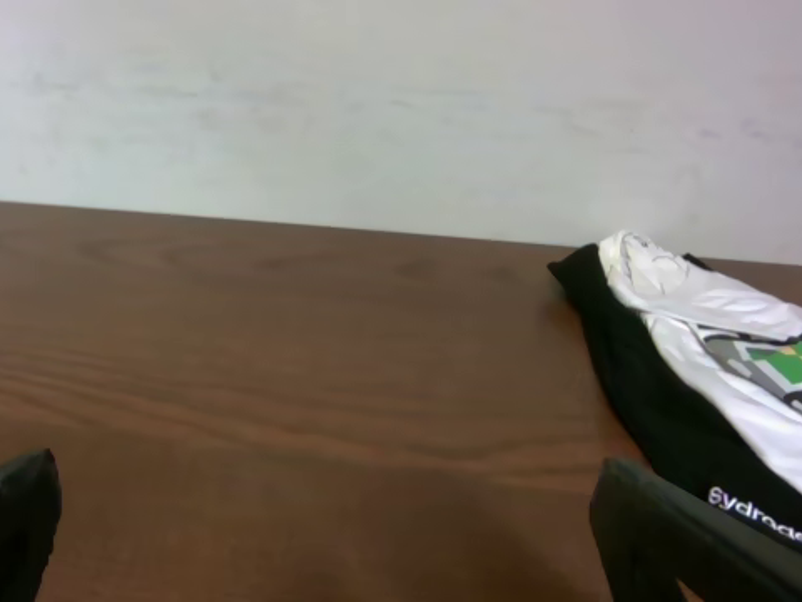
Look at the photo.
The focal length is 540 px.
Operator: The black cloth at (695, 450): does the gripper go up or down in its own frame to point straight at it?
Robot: down
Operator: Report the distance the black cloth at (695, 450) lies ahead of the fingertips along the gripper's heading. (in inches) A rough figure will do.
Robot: 7
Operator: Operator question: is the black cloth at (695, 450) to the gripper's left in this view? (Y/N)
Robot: N
